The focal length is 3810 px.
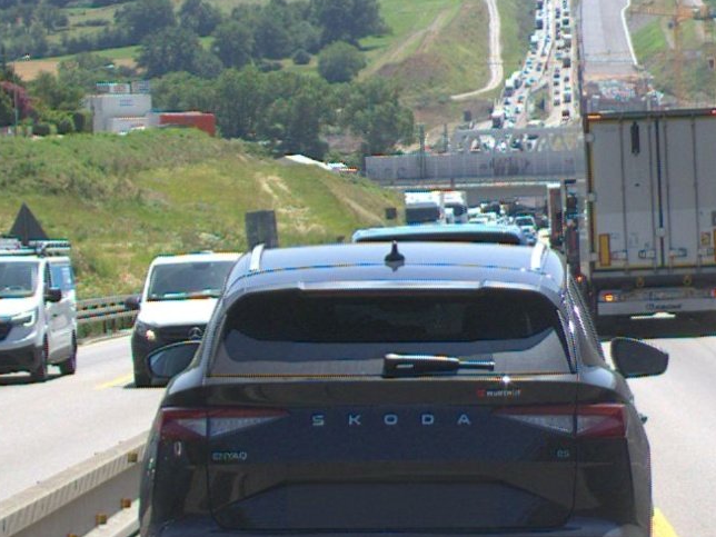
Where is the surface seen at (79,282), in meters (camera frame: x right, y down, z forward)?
(-4.29, 0.22, 58.96)

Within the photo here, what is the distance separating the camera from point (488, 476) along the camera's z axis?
1248cm

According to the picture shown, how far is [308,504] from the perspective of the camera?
1254cm

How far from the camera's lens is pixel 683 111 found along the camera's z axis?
6653cm

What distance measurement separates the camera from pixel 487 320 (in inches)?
501

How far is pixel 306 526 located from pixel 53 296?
46.1 metres

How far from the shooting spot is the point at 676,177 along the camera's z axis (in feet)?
219

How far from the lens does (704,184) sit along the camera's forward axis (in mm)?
66781

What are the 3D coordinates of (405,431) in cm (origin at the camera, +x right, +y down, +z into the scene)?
(15, 53, 1241)

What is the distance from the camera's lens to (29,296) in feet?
192

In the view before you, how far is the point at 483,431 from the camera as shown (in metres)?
12.4

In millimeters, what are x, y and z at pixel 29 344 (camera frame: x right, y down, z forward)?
(-4966, 1144, 57872)

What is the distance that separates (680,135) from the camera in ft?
219
